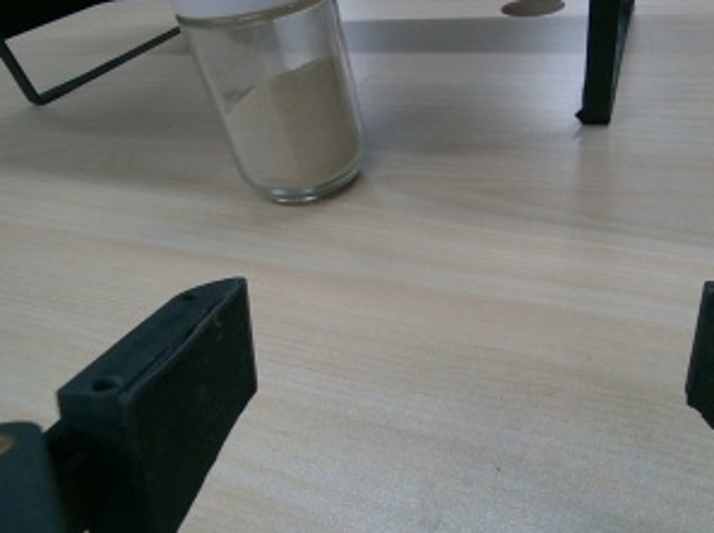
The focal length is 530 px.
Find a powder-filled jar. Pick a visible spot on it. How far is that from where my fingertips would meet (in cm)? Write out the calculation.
Where the fingertips would meet: at (461, 297), depth ≈ 11.2 cm
Powder-filled jar: at (277, 92), depth ≈ 20.7 cm
Forward = object depth - fingertip depth = 20.7 - 11.2 = 9.5 cm
Right of the fingertips ≈ -6.5 cm
Down from the fingertips ≈ -7.6 cm
Straight-line distance = sqrt(forward^2 + right^2 + down^2) = sqrt(9.5^2 + (-6.5)^2 + (-7.6)^2) = 13.8 cm
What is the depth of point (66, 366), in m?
0.180
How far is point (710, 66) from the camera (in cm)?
29.9
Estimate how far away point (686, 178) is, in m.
0.219
